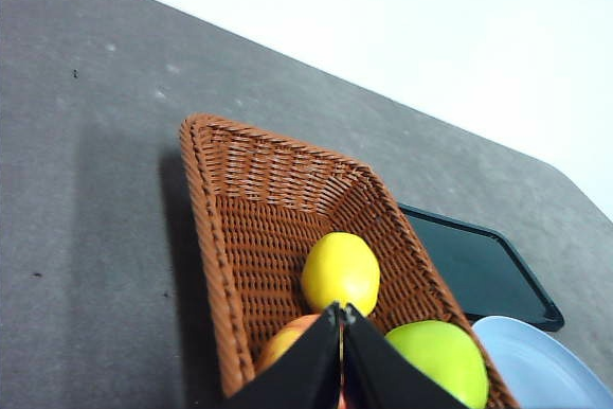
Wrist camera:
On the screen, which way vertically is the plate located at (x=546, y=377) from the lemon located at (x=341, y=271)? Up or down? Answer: down
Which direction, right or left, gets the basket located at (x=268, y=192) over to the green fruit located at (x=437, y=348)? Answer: right
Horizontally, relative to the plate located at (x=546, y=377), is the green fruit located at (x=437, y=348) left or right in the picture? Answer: left
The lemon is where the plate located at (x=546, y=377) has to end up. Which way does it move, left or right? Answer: left
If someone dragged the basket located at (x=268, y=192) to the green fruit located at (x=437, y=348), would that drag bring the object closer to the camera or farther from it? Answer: closer
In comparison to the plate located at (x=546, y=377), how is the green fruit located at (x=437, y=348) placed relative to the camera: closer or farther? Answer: closer
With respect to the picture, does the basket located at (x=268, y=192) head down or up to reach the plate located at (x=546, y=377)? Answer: down
